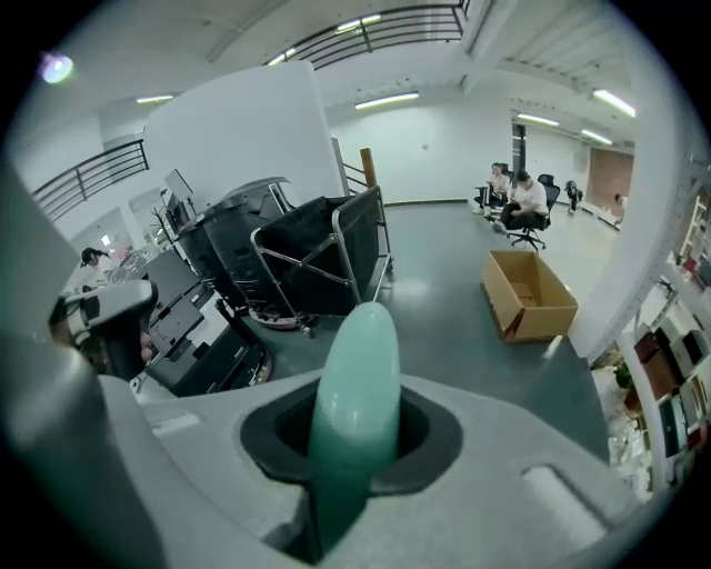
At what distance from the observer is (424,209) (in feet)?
10.250

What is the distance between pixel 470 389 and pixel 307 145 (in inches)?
77.90

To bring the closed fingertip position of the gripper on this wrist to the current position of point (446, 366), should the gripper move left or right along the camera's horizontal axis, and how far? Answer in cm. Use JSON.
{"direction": "right", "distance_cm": 49.2}

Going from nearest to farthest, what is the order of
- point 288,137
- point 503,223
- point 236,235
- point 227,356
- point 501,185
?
point 227,356, point 236,235, point 288,137, point 503,223, point 501,185

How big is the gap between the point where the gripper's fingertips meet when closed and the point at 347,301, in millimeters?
796

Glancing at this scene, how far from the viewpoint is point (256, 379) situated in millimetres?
865

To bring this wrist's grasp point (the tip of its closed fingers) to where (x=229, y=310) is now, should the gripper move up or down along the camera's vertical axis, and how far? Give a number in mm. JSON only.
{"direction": "down", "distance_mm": 82}

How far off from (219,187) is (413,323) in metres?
2.362

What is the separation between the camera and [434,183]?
10.398ft

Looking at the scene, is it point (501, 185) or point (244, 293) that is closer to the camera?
point (244, 293)

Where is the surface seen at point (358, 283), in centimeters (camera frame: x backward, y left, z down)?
(-89.0, -0.5, -0.9)

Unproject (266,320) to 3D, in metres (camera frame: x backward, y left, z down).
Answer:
(-1.262, 0.749, 0.288)

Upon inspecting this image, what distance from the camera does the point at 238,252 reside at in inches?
36.27

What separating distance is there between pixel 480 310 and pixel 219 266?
211.1 cm

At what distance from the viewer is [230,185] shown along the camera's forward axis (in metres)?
1.363

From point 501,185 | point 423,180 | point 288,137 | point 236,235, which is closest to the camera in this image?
point 236,235

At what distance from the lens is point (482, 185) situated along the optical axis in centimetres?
279.2

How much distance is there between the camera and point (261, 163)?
3.950 feet

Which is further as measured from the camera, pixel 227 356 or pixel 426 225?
pixel 426 225

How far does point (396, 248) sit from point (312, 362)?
1.556 metres

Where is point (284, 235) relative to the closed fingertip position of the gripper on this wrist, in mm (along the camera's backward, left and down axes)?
(-629, 334, -292)

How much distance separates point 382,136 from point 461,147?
166.6 cm

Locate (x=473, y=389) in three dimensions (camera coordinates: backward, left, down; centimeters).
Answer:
(-66.1, -58.5, 52.3)

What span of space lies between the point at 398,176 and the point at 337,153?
2651 mm

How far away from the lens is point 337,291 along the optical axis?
859mm

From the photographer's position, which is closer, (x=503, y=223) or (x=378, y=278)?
(x=378, y=278)

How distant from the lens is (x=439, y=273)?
1433 millimetres
